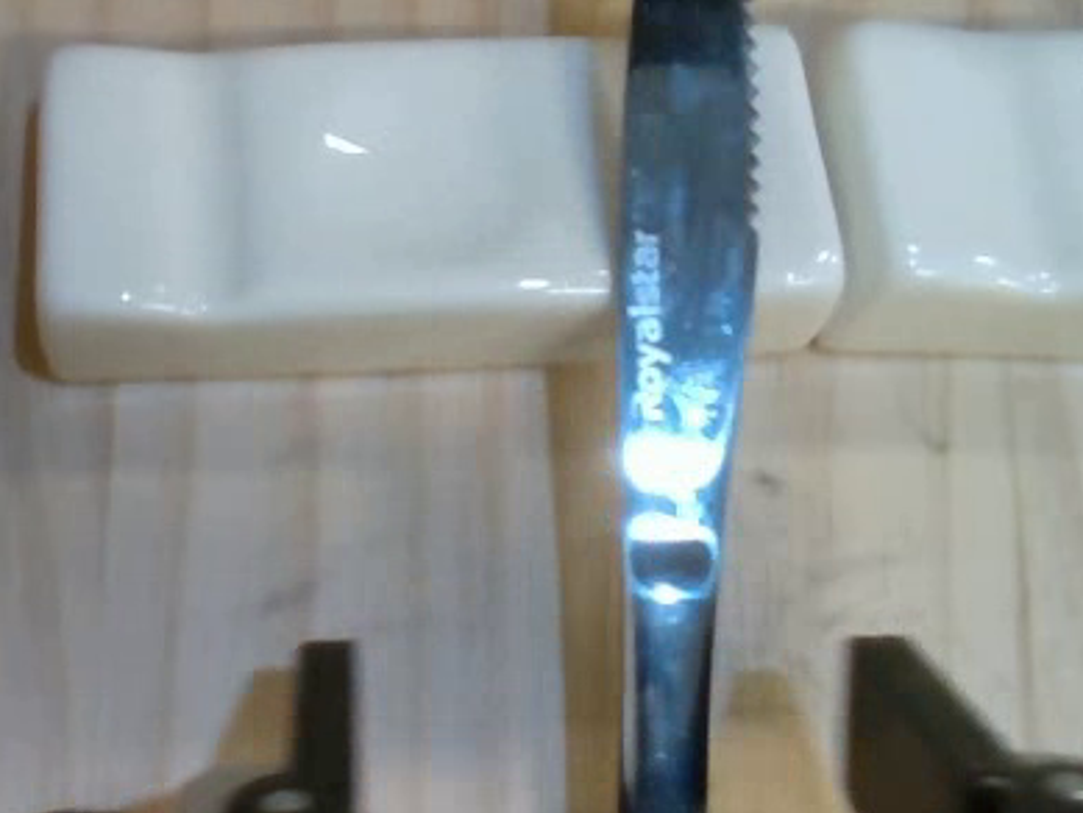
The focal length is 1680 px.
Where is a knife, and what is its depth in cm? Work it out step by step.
Position in the image: (691, 79)
Edges: (618, 370), (741, 370)
Span in pixels = 741 - 618 = 123 px
True span ~ 1.6 cm
Distance = focal length * true span / span in pixels = 1680 * 1.6 / 123 = 21.9 cm
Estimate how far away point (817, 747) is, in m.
0.222
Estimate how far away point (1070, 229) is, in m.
0.223
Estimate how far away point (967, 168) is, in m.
0.225
